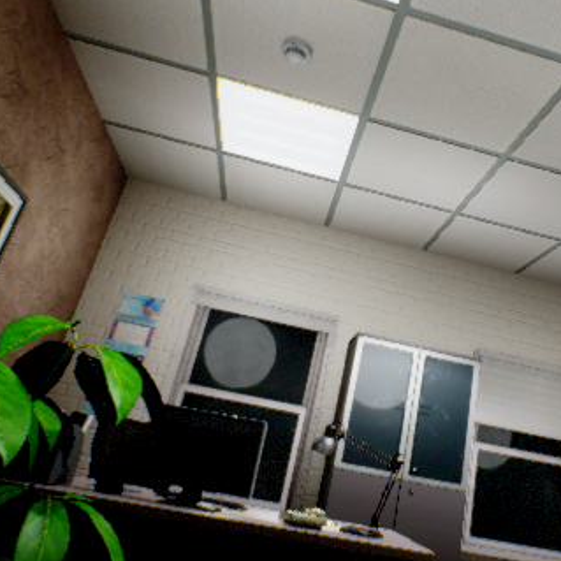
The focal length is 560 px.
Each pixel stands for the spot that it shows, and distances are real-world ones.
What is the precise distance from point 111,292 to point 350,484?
2.61 m

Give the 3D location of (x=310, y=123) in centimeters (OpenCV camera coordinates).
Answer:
(23, -110, 387)

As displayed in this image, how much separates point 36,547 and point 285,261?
3.72 metres

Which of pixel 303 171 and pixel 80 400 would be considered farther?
pixel 80 400

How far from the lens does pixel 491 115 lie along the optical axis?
3.22 meters

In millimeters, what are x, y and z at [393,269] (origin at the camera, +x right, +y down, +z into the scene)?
(1137, -112, 5449)

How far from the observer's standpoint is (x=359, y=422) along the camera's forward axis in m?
4.51

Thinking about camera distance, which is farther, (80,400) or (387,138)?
(80,400)

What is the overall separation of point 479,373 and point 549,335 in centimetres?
90

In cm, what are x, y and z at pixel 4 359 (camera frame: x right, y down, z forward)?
(-175, 50, 417)

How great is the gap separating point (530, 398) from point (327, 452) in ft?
9.80

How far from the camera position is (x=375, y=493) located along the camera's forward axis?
4.38 metres

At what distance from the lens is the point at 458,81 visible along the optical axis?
3031 millimetres

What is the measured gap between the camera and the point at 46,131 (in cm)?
380

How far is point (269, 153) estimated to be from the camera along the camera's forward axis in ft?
14.5

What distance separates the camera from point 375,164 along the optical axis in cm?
415

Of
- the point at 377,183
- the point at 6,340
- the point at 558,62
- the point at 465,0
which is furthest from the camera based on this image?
the point at 377,183

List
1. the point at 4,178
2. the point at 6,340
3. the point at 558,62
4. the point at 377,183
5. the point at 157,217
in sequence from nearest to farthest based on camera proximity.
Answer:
the point at 6,340 → the point at 558,62 → the point at 4,178 → the point at 377,183 → the point at 157,217

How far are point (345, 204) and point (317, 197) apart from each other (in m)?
0.26

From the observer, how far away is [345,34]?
9.65ft

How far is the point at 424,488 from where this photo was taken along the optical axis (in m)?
4.39

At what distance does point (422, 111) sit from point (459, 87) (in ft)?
1.15

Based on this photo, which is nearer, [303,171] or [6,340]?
[6,340]
